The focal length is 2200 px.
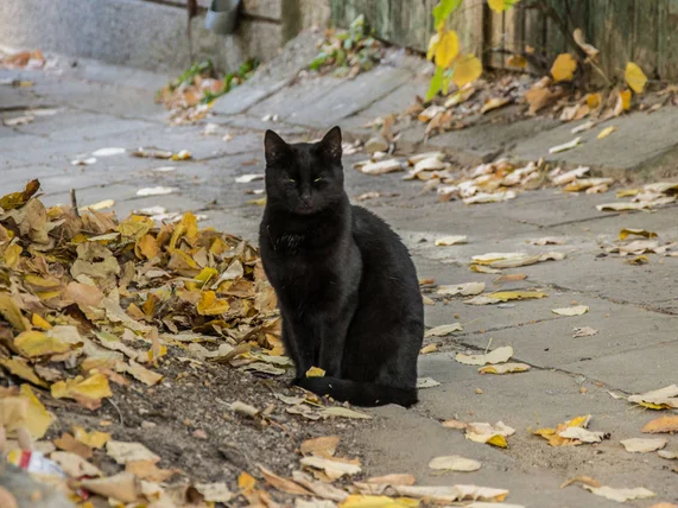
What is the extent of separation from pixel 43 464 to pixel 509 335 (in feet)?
12.6

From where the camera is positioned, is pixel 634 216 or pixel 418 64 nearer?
pixel 634 216

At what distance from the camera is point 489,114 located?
16064 millimetres

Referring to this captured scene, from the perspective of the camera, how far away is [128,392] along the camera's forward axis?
19.3 feet

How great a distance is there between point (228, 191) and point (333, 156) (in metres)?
6.78

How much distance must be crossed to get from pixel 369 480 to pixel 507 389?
163cm

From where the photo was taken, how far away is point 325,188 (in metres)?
7.43

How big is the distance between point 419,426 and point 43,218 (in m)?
2.72

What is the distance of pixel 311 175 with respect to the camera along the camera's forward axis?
7.43 meters

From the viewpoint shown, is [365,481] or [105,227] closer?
[365,481]

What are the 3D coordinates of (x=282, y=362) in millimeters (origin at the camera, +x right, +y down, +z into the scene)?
(-202, 386, 7829)

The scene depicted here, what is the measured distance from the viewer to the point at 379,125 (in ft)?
55.4

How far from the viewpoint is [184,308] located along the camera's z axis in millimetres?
8370

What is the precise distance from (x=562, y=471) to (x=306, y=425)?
33.4 inches

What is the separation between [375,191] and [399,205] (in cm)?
79

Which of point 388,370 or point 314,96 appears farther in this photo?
point 314,96

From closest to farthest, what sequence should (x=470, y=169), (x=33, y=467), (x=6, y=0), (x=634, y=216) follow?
(x=33, y=467) → (x=634, y=216) → (x=470, y=169) → (x=6, y=0)

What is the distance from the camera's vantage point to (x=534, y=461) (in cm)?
600

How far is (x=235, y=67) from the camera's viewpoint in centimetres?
2218

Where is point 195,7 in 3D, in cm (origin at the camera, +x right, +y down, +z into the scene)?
(-150, -257, 2301)

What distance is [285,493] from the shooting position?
5.24 meters

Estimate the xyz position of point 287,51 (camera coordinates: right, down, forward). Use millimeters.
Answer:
(-481, -1908, 20767)

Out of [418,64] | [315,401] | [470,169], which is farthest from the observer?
[418,64]
